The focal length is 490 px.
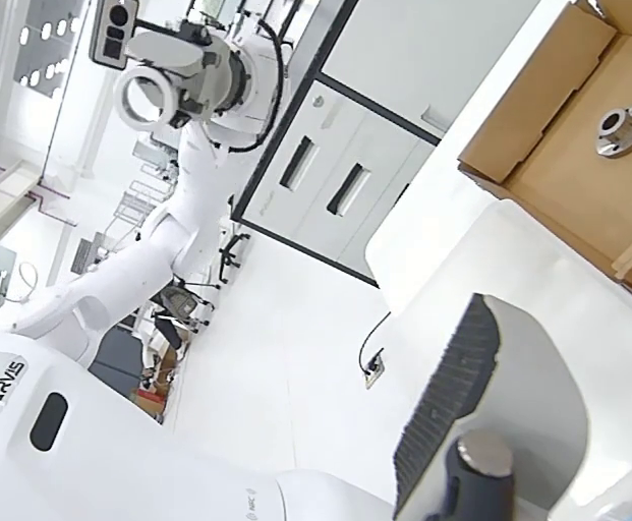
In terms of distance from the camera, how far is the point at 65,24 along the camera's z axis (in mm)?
6143

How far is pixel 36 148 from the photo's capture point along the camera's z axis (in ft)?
20.977

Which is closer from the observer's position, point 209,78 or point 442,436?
point 442,436

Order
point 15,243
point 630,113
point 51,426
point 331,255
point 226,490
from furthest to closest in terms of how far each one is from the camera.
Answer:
point 15,243 → point 331,255 → point 630,113 → point 226,490 → point 51,426

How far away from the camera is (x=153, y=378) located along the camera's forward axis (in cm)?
538.1

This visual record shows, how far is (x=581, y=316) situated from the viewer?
19.52 inches

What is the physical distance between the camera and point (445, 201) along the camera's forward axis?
810 millimetres

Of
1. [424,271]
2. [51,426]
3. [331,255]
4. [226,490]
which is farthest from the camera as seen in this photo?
[331,255]

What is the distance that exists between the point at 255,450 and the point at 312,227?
225.6cm

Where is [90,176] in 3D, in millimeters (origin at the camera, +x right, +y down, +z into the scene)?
(-3148, -1164, 6415)

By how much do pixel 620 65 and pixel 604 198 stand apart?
0.173 m

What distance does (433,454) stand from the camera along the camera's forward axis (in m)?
0.086

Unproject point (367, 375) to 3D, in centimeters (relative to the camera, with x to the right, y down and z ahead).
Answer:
(21.6, 54.5, 231.6)

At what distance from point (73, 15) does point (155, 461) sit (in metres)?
7.262

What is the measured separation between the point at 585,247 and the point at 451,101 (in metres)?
0.690

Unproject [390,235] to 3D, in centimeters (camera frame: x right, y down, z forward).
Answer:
(12.4, -4.2, 94.4)

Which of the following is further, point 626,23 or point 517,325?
point 626,23

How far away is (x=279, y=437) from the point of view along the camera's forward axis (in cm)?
283.1

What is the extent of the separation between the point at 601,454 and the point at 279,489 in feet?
0.994

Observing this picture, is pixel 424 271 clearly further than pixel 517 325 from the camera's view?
Yes

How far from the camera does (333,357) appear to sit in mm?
2727

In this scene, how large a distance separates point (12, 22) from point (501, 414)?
780.3cm

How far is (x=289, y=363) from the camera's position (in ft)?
10.460
